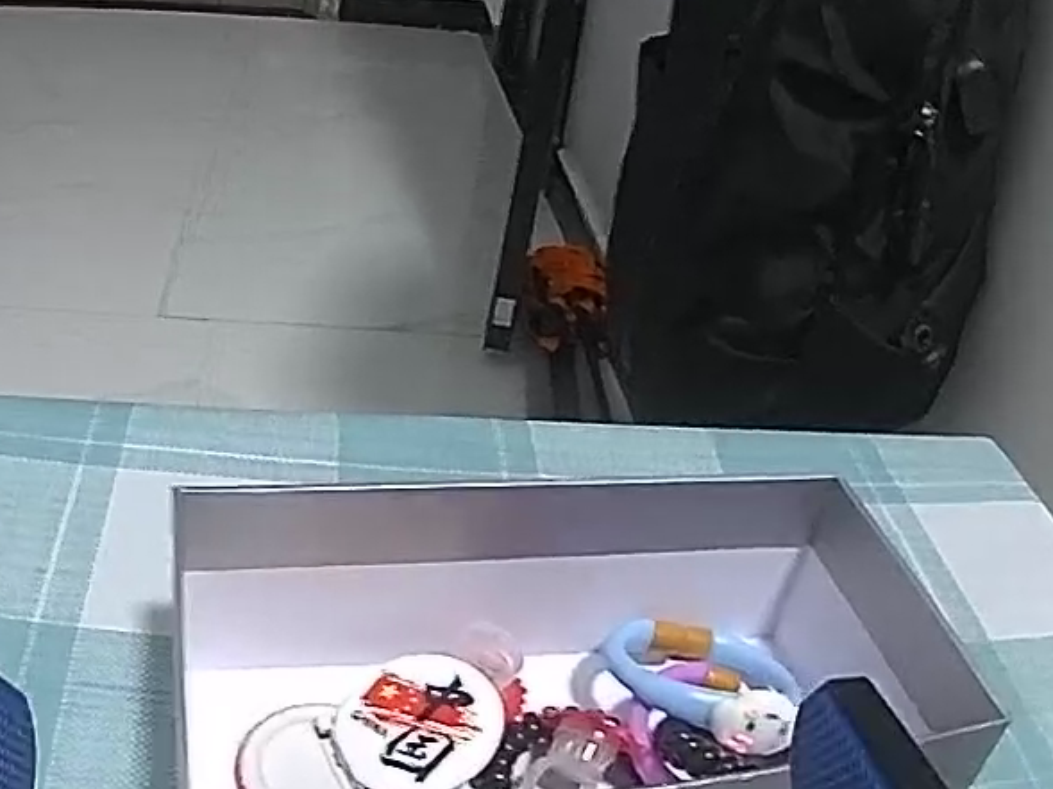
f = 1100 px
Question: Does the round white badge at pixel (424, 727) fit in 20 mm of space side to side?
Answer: nope

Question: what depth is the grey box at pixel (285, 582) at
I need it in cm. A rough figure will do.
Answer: That's 27 cm.

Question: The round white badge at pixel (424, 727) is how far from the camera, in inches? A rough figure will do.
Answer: About 10 in.

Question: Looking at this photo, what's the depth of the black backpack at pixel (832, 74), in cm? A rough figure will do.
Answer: Somewhere near 48 cm.

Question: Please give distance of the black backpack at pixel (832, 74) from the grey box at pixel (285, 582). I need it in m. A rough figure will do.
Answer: Best guess: 0.38 m.

